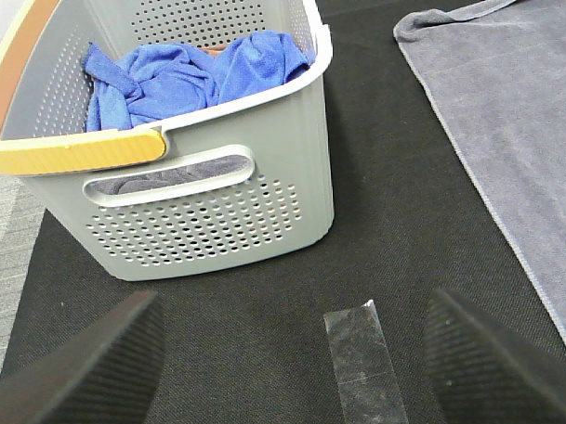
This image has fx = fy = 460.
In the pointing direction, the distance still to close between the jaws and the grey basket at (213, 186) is 213 millimeters.
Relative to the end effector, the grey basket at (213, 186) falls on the left.
